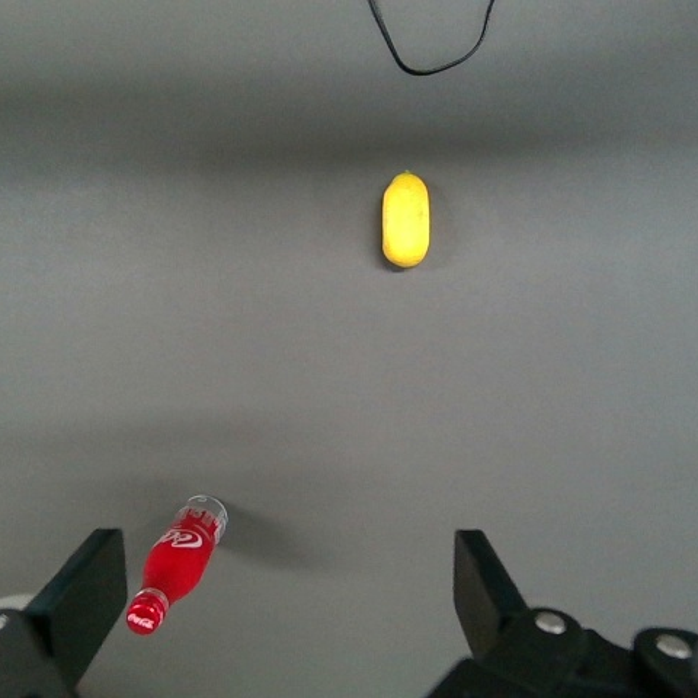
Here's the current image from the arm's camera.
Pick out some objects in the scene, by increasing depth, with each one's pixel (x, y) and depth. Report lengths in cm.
- red soda bottle: [179, 560]; 49.1 cm
- yellow plastic capsule: [406, 215]; 50.5 cm

